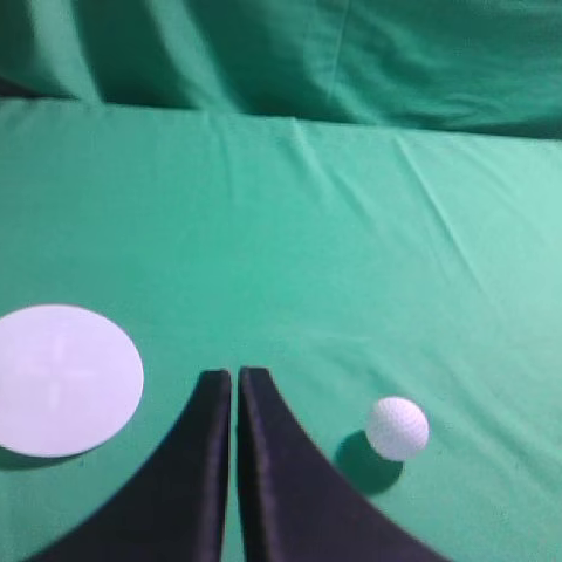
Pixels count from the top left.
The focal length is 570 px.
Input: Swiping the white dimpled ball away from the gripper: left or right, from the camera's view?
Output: right
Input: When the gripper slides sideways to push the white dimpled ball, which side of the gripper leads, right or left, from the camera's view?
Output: right
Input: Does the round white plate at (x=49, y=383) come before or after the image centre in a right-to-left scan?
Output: after
